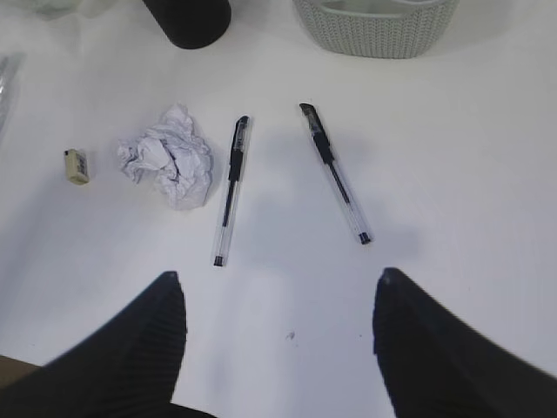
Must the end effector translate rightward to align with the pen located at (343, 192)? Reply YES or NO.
YES
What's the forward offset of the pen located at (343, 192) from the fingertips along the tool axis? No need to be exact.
25 centimetres
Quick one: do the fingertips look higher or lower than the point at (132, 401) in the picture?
higher
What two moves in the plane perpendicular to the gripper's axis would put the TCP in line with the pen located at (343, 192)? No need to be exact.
7 centimetres to the right; 9 centimetres down
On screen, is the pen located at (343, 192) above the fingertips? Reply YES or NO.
YES
